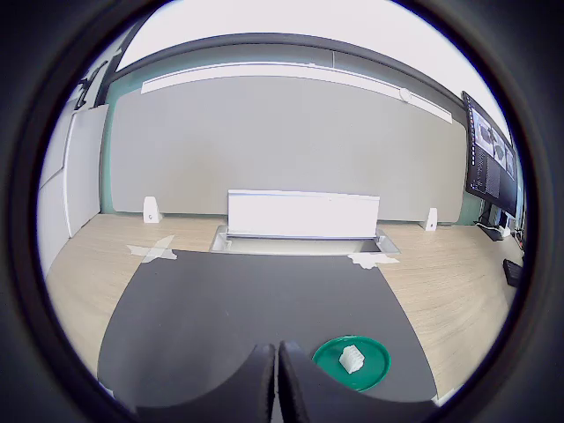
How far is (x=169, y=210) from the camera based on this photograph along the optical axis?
49.8cm

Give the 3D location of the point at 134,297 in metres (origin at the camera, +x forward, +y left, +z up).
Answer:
(0.259, 0.208, -0.110)

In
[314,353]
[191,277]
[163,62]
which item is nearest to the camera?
[314,353]

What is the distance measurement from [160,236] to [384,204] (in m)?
0.48

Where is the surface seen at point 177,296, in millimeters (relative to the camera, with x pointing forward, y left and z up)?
(284, 141, -103)

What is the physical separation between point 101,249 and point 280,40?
566 mm

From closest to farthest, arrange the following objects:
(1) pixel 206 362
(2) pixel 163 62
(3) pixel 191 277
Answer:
(1) pixel 206 362, (3) pixel 191 277, (2) pixel 163 62

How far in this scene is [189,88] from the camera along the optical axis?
0.39 metres

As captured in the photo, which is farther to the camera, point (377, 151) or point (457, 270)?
point (377, 151)

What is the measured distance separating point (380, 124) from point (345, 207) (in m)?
0.20

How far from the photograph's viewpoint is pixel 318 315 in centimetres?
28.1

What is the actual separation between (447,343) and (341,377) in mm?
161

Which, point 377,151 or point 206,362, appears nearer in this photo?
point 206,362

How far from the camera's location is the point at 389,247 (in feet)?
1.51

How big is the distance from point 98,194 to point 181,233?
360 millimetres

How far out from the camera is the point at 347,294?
32.0cm

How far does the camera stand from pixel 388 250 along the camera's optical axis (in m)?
0.45

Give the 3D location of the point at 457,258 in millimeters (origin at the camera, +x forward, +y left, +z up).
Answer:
(406, -394, -91)

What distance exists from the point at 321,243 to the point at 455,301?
0.32 metres

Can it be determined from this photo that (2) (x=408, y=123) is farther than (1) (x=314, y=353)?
Yes

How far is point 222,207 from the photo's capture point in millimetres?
505

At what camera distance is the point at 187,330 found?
23.2 cm

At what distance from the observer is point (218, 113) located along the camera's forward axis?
420mm
